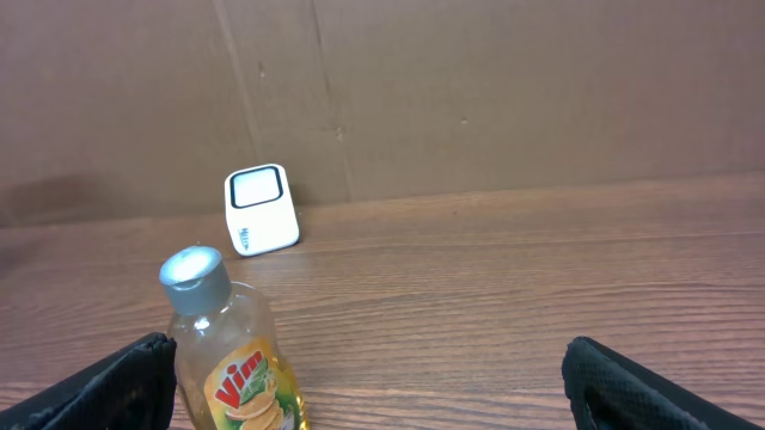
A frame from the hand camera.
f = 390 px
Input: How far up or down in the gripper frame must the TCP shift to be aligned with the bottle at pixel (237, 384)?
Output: Down 10.4cm
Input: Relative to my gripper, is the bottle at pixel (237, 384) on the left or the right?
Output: Left
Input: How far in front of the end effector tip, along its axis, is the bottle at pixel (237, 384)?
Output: 8.3cm
